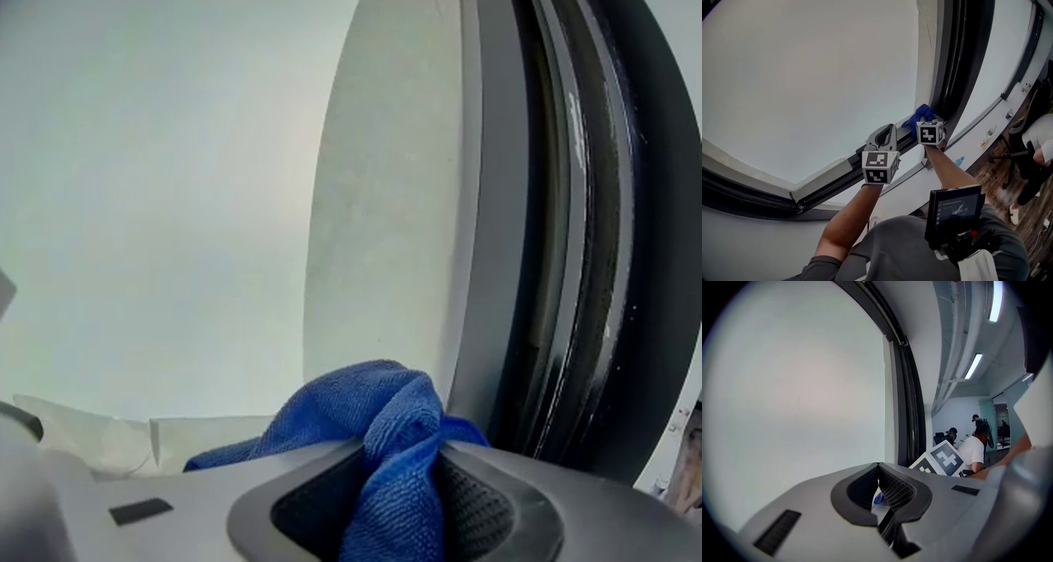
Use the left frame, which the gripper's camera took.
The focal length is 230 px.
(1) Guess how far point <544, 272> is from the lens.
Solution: About 85 millimetres.
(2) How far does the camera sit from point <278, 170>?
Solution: About 133 millimetres.
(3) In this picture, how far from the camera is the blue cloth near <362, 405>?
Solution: About 86 millimetres.
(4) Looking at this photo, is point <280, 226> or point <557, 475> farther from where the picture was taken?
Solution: Point <280, 226>.
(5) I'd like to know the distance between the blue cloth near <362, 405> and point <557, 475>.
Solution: About 76 millimetres.
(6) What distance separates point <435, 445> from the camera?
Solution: About 71 millimetres.
